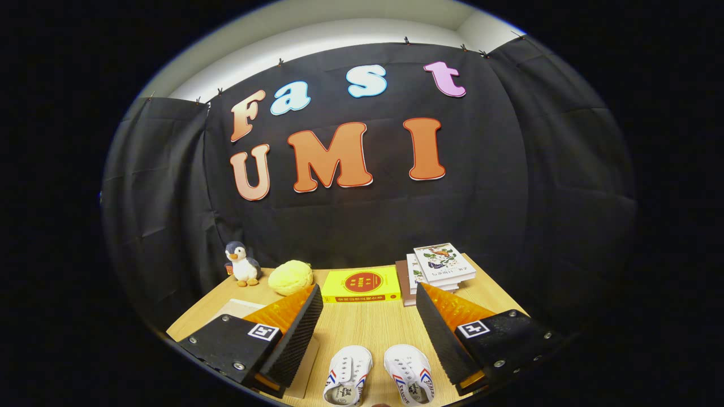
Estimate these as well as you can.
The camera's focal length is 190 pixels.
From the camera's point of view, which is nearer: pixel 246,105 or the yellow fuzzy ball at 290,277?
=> The yellow fuzzy ball at 290,277.
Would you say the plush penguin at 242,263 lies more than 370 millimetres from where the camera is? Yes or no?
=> Yes.
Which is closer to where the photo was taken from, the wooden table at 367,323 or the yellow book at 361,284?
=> The wooden table.
